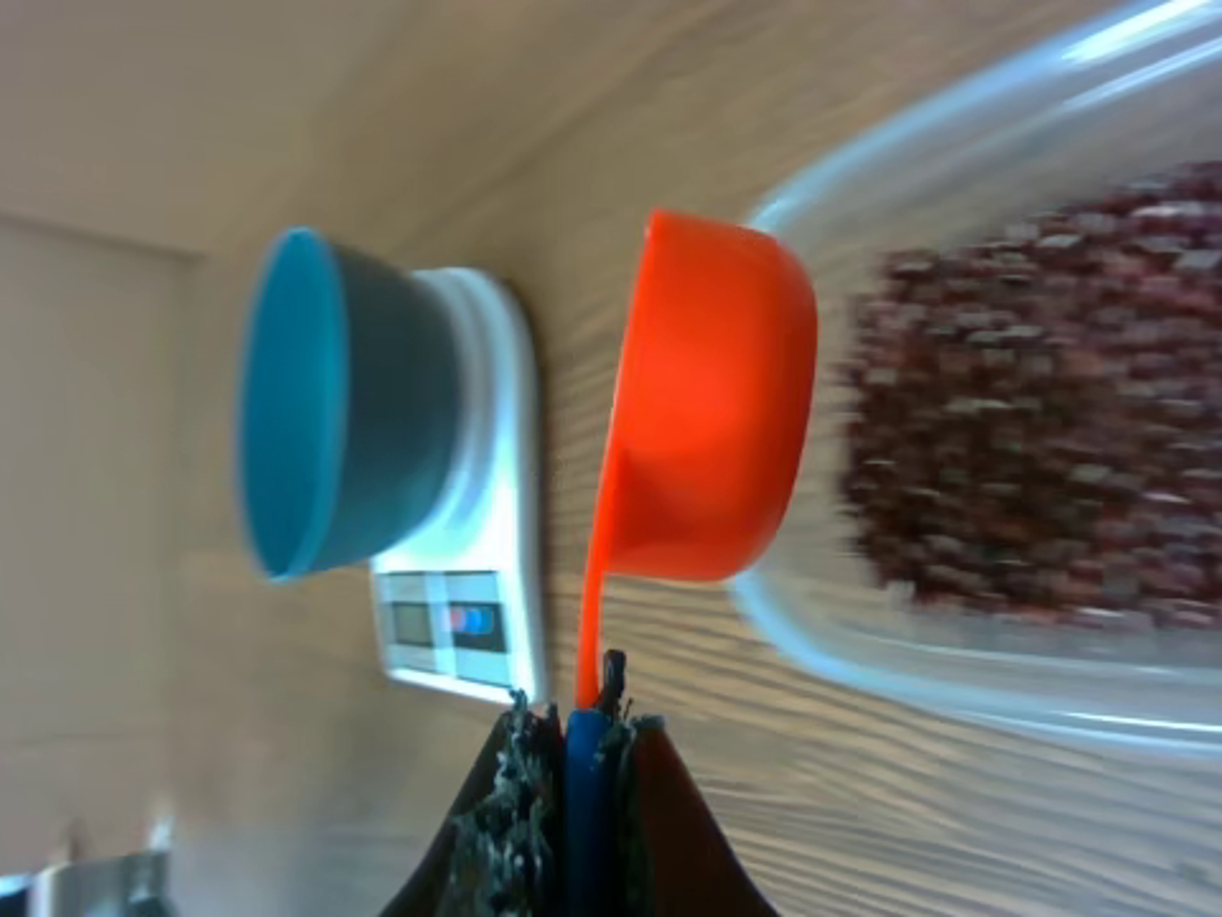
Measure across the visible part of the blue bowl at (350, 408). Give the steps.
Real size ≈ 13.5 cm
Edges: (348, 250), (348, 561)
Apparent size = 561 − 250 = 311 px
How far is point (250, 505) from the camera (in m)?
0.44
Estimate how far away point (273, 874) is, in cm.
68.4
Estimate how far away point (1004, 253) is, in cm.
18.9
